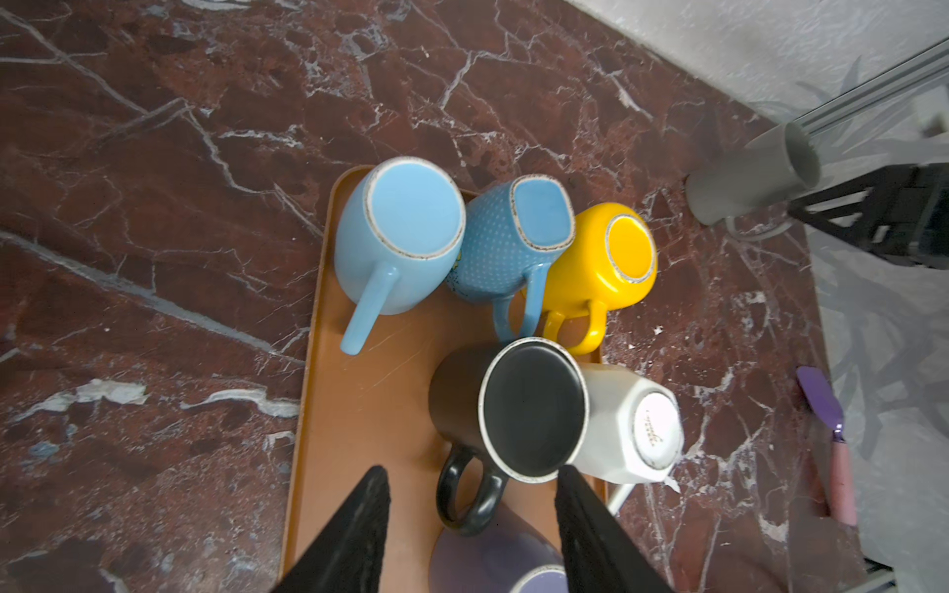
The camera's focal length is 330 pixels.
fingers to the white mug at (630, 449) how far
A rough figure will do.
Answer: approx 16 cm
Need depth of the black mug at (509, 400) from the camera. A rough figure will do.
Answer: Estimated at 20 cm.
the 3d offset from hand to the purple mug at (502, 561) in hand frame
A rough figure will do.
Answer: Head 2 cm right, 14 cm down and 5 cm forward.
The orange tray at (364, 425) — how far ahead of the fingertips along the approach axis? A rough figure will do.
Answer: 12 cm forward.
How much should the claw move across and up or down to aim at the light-blue mug at (522, 229)? A rough figure will do.
Answer: 3 cm right and 3 cm up, roughly.
